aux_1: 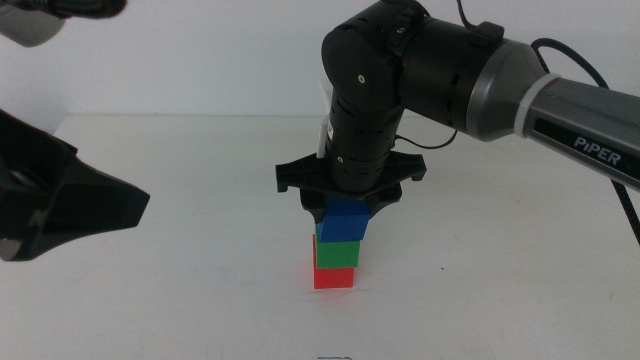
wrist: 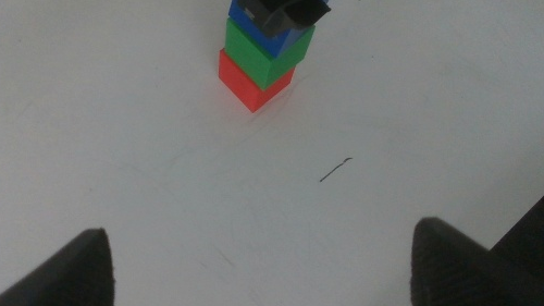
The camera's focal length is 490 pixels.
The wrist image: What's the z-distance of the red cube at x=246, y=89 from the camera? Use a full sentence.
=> Measured from the camera, the red cube at x=246, y=89 is 42.3 centimetres away.
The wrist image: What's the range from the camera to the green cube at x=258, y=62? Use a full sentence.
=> The green cube at x=258, y=62 is at a depth of 36.6 centimetres.
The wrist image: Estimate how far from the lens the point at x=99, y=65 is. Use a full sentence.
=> The point at x=99, y=65 is at a depth of 46.8 centimetres.
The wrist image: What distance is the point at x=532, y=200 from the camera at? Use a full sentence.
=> Seen from the camera, the point at x=532, y=200 lies at a depth of 44.6 centimetres.
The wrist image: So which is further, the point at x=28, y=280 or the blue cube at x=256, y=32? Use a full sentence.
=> Depth comparison of the point at x=28, y=280 and the blue cube at x=256, y=32: the farther is the blue cube at x=256, y=32.
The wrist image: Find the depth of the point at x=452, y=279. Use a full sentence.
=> The point at x=452, y=279 appears at a camera distance of 9.9 centimetres.
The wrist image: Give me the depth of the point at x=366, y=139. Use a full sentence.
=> The camera is separated from the point at x=366, y=139 by 45.8 centimetres.
